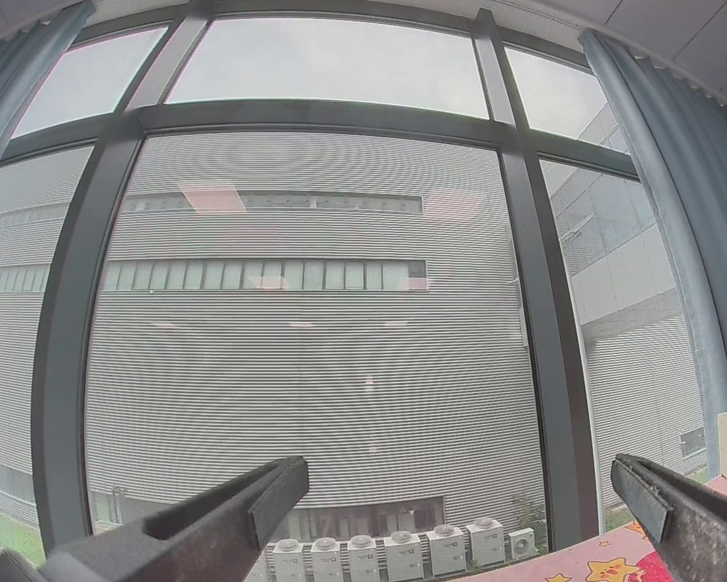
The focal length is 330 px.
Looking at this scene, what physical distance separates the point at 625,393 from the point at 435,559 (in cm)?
78.1

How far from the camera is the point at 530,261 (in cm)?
91.9

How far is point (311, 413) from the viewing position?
0.828 metres

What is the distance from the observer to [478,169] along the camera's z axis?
1084 mm

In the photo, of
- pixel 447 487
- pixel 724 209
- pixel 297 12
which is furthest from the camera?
pixel 297 12

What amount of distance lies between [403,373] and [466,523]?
44.7cm

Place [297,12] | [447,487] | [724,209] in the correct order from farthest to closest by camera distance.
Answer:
[297,12] → [724,209] → [447,487]

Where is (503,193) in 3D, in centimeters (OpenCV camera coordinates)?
(47.7, -35.0, 105.9)

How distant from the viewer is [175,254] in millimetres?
947

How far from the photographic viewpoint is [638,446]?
0.759 m

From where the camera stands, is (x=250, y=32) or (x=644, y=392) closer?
(x=644, y=392)

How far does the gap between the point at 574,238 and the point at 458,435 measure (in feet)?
2.554

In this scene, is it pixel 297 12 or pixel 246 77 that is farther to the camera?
pixel 297 12

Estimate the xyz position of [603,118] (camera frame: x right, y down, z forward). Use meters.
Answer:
(1.118, -0.874, 1.218)

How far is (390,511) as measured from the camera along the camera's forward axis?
29.55 inches

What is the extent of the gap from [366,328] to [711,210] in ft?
4.320

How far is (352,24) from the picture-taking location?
4.373ft

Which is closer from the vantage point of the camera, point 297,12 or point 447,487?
point 447,487

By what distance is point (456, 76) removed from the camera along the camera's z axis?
124.3 cm

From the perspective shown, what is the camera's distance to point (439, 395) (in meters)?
0.848

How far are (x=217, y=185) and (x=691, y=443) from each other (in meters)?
1.874

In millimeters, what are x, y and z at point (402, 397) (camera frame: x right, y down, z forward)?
(96, 281, 844)

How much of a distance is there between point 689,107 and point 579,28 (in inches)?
30.86
